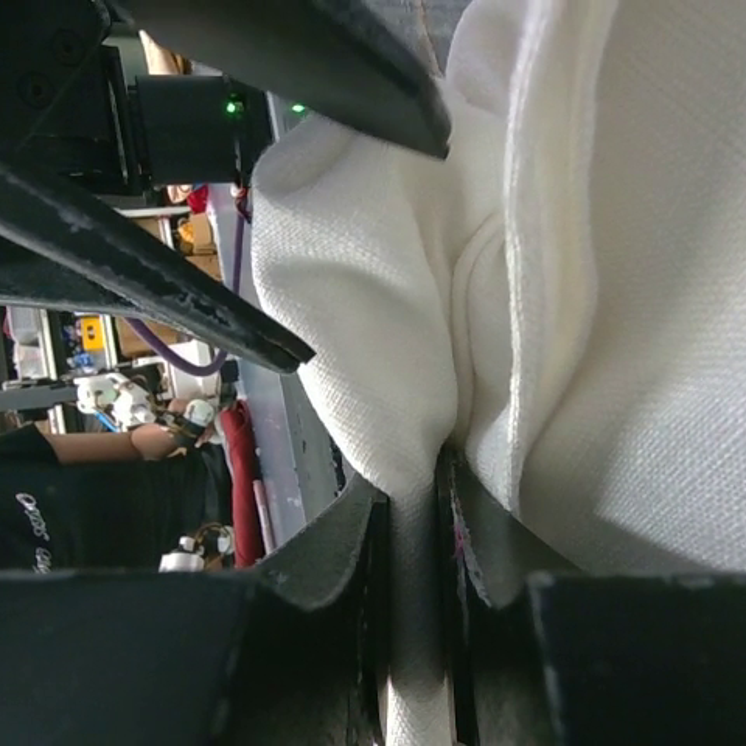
whats the distance to the cloth at (648,296) from the gripper fingers
=> 0.079 m
